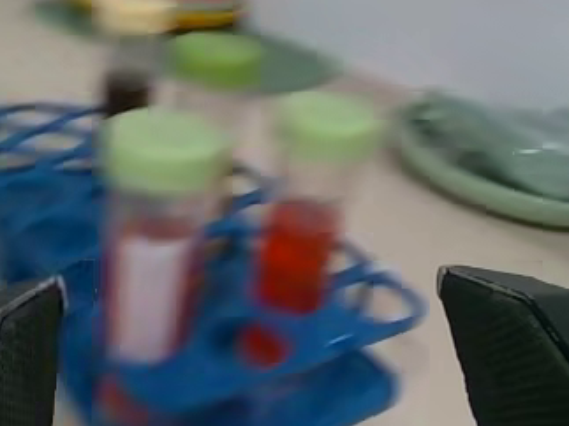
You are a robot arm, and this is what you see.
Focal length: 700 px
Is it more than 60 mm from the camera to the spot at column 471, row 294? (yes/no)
yes

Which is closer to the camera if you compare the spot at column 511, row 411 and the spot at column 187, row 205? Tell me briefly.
Going with the spot at column 511, row 411.

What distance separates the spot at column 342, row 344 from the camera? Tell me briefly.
It's about 245 mm away.

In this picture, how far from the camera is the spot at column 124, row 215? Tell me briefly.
Roughly 195 mm.

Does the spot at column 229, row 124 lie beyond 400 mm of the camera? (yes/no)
no

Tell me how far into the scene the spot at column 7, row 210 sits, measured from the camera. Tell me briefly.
The spot at column 7, row 210 sits about 275 mm away.

